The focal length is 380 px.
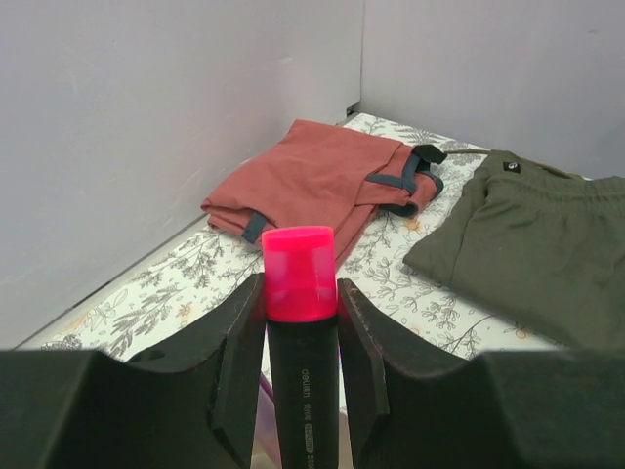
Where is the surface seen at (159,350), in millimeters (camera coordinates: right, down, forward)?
(-29, 23, 77)

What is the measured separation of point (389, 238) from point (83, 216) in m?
0.305

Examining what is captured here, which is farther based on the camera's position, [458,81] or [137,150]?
[458,81]

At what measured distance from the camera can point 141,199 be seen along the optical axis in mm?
404

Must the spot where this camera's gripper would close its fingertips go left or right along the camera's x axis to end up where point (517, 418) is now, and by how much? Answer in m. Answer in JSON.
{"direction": "right", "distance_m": 0.019}

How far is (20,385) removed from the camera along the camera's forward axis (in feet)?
0.105

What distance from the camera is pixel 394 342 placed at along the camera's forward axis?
0.273 ft

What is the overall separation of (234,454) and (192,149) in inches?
15.69

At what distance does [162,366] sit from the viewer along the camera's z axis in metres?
0.063

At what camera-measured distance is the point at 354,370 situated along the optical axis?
0.330 ft

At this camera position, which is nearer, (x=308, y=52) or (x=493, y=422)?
(x=493, y=422)

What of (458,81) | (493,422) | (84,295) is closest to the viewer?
(493,422)

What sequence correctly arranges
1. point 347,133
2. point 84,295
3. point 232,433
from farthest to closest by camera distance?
1. point 347,133
2. point 84,295
3. point 232,433

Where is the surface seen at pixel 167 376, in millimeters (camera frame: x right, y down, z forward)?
(-16, 17, 46)

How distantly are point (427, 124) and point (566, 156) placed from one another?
20.3cm

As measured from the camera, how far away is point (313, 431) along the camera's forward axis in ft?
0.472

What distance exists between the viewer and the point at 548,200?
40.0cm

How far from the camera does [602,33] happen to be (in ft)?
1.423

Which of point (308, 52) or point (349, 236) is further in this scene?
point (308, 52)

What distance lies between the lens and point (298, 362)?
5.45 inches

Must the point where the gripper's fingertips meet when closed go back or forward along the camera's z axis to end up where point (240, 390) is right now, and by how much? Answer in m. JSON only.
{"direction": "back", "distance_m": 0.055}

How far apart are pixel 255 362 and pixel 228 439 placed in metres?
0.040

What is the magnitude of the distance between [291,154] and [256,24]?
15.3 centimetres

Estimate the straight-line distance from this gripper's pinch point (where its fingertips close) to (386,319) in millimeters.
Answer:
56

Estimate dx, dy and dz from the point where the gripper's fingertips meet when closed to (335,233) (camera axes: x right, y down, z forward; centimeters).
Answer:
(3.2, -2.3, 24.2)

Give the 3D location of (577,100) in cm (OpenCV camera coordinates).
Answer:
(34.6, -17.5, 48.0)

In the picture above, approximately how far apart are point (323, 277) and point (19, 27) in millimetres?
300
